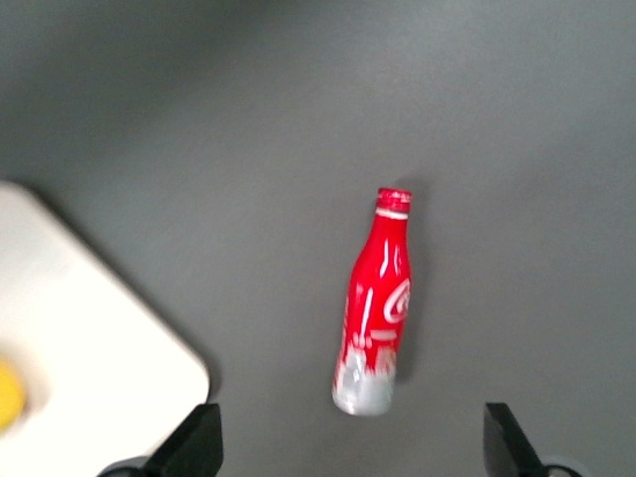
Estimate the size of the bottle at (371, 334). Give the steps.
Real size ≈ 17.6 cm
Endpoints: (358, 415), (396, 189)
Size in pixels = √((396 - 358)² + (415 - 189)²) = 229 px
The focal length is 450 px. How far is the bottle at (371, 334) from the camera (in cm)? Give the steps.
Distance = focal length · real size / size in pixels = 450 · 17.6 / 229 = 34.6 cm
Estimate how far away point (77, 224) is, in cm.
38.1
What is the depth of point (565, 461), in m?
0.424
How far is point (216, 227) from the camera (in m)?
0.383
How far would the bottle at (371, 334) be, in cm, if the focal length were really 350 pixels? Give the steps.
Distance = focal length · real size / size in pixels = 350 · 17.6 / 229 = 26.9 cm
